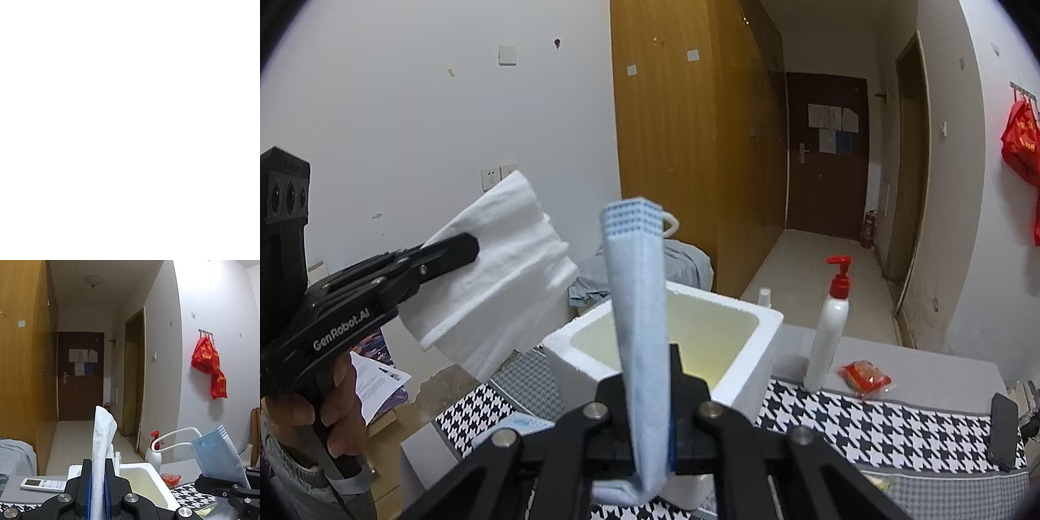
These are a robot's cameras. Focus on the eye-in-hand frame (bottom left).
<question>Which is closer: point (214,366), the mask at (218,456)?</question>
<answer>The mask at (218,456).</answer>
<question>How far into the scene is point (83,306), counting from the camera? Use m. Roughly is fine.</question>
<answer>About 3.43 m.</answer>
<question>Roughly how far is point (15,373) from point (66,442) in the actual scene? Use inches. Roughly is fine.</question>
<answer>About 69 in.</answer>
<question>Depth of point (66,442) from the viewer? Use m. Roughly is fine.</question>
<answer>About 2.60 m.</answer>
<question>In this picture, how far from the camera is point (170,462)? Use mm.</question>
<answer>About 1618 mm.</answer>
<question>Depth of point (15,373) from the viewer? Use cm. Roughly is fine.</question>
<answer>About 116 cm.</answer>
